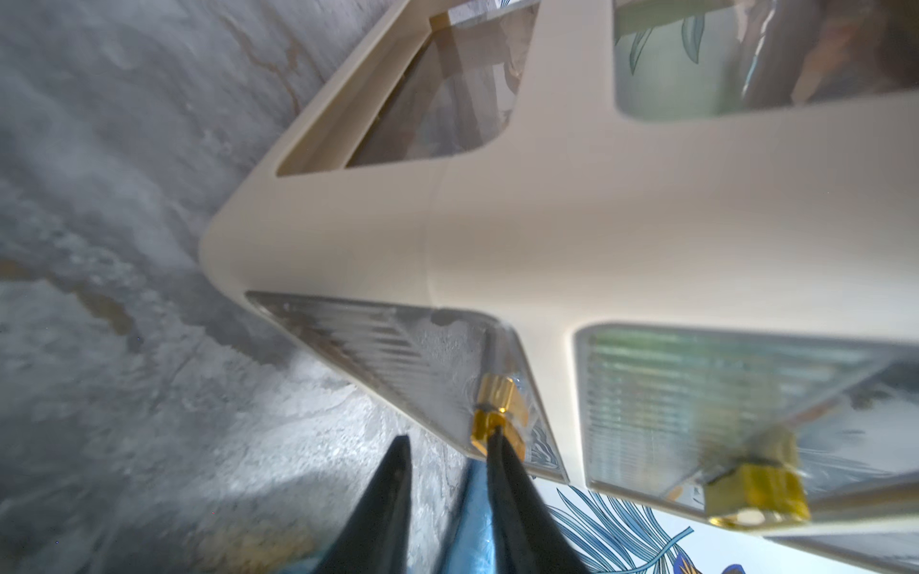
- Would the roll at <472, 522> remain out ahead of the end effector after it moves 0.16 m forward?
- no
- Which way is the roll at <472, 522> from the gripper, left or right?
- Confirmed: right.
- How far vertically does the roll at <472, 522> sit from the gripper's forward line, in the gripper's own frame?
- Roughly 0.164 m down.
